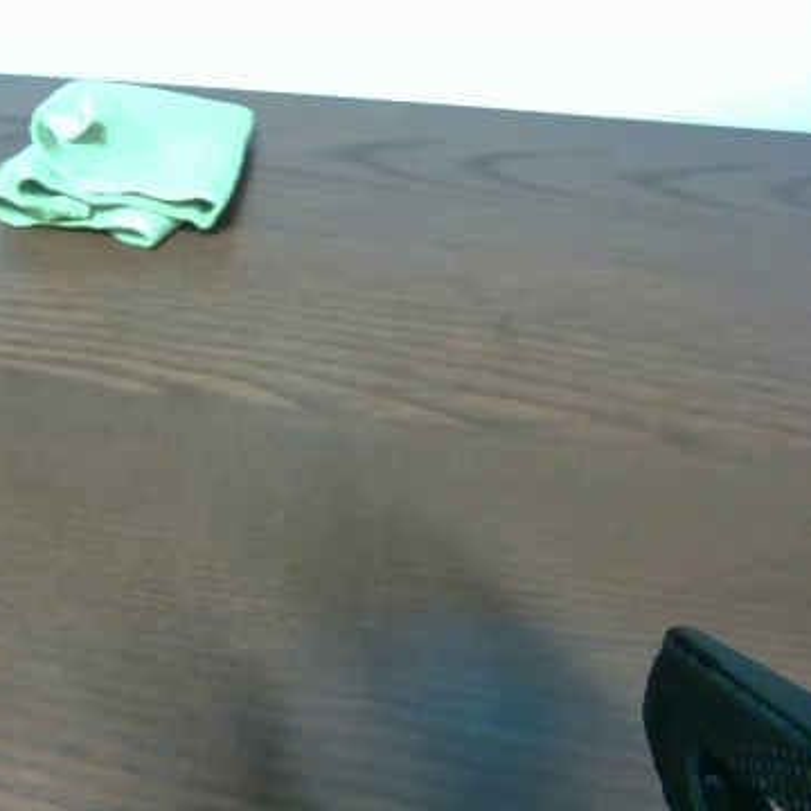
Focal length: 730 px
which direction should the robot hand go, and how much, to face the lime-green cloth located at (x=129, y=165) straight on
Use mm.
left 103mm, up 11mm
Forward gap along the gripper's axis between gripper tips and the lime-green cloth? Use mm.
approx. 371mm
